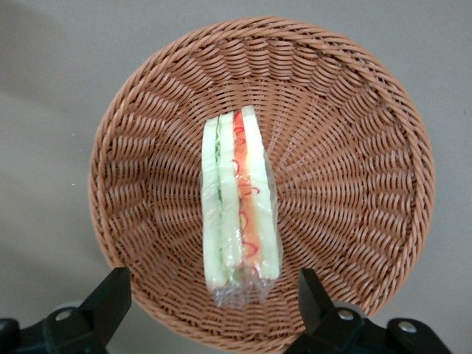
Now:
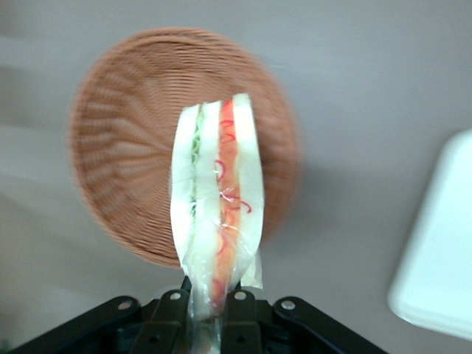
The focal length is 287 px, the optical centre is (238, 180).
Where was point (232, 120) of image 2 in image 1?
moved
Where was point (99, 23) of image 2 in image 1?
out of view
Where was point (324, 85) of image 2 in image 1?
[454, 152]
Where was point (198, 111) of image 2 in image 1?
moved
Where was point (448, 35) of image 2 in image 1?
out of view
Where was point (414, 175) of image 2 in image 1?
out of view
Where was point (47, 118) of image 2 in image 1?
[64, 96]
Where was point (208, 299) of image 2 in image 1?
moved
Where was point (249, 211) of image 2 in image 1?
moved
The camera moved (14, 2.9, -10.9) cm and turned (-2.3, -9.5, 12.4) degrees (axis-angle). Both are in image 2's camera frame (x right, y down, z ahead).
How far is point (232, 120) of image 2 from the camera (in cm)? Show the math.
Same point in image 1: it moved, so can't triangulate
Estimated depth ≈ 17.7 cm
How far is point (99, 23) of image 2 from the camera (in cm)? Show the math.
Same point in image 1: out of view, so can't triangulate
Estimated depth ≈ 37.8 cm
